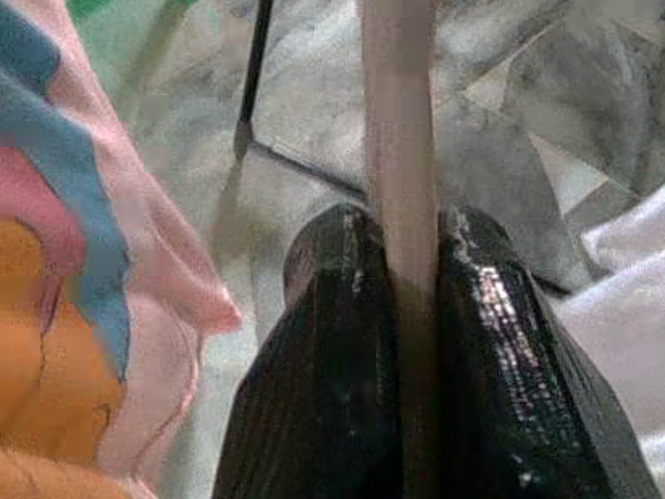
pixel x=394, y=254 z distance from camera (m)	0.076
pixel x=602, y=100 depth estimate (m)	0.999
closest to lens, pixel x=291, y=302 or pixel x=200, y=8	pixel x=291, y=302
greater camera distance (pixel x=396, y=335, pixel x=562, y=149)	pixel x=562, y=149
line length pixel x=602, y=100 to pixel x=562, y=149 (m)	0.124
